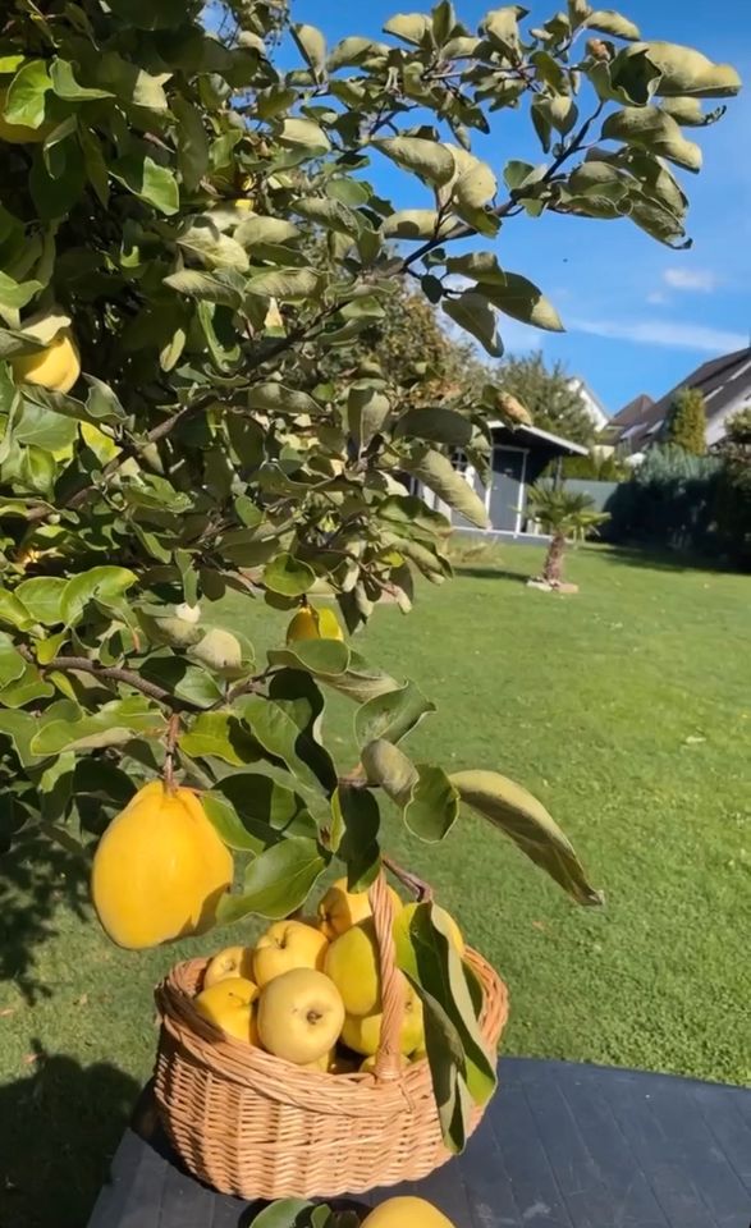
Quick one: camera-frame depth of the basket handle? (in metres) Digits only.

1.5

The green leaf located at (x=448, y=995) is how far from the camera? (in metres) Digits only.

1.1

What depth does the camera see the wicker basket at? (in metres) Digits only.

1.5

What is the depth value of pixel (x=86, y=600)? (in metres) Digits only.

1.4

